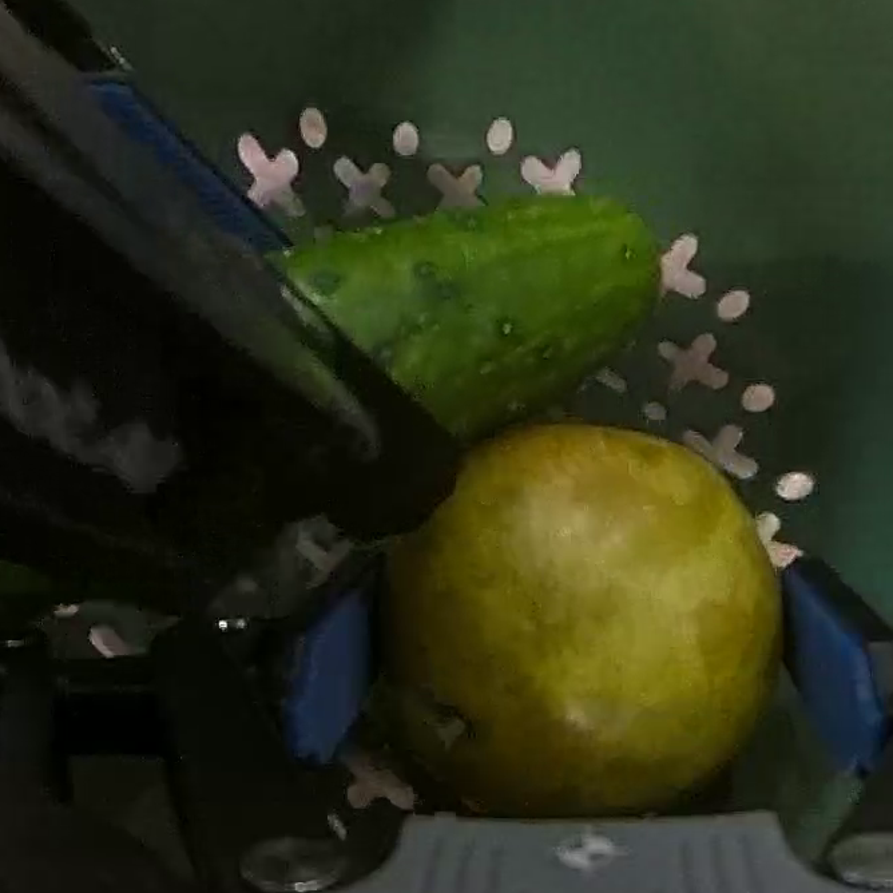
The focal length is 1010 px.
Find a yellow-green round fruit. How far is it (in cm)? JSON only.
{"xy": [587, 608], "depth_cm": 11.0}
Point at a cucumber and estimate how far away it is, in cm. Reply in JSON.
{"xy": [489, 308], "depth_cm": 14.5}
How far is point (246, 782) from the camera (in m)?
0.065
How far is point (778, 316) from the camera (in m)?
0.200
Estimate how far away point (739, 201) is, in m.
0.202
